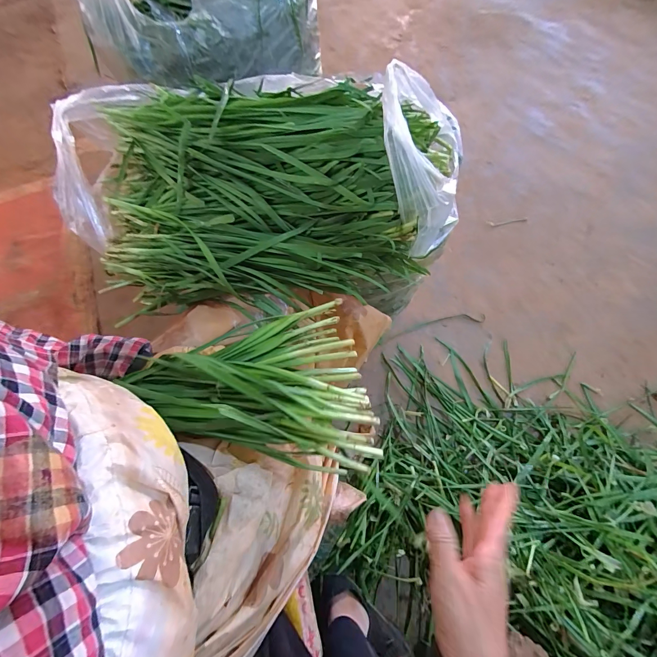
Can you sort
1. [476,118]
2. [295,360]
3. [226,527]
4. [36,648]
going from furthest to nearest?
1. [476,118]
2. [295,360]
3. [226,527]
4. [36,648]

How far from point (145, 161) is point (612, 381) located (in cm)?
110.2

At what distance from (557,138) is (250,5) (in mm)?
1134

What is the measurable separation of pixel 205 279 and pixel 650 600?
2.753 ft

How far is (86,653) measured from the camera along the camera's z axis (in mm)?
156

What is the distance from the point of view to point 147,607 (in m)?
0.201

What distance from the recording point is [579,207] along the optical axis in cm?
104.0

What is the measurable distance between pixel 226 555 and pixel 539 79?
1.914 m

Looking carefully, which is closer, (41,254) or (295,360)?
(295,360)

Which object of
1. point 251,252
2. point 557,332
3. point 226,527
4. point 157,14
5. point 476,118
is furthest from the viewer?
point 476,118

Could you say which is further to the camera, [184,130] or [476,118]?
[476,118]

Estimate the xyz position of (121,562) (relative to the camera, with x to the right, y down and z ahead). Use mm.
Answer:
(-133, 150, 200)

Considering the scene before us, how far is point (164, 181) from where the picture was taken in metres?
0.494

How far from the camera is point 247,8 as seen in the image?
26.76 inches

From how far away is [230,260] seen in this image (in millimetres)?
444

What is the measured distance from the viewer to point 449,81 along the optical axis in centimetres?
138.3

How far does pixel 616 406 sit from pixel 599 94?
1.346m

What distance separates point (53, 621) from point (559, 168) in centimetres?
151.4

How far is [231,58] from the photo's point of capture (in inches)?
28.15

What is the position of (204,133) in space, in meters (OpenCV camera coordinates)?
(-0.182, -0.287, 0.459)

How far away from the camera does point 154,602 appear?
205 mm

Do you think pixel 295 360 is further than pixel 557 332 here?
No

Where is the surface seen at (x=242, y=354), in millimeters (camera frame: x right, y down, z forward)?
(-104, 31, 378)
